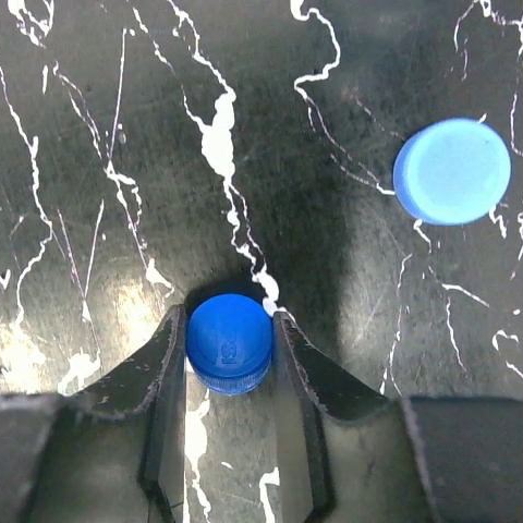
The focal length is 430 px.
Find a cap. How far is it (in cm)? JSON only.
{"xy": [452, 166], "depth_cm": 13.0}
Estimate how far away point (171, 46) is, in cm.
14.3
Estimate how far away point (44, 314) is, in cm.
16.1
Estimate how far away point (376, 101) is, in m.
0.140
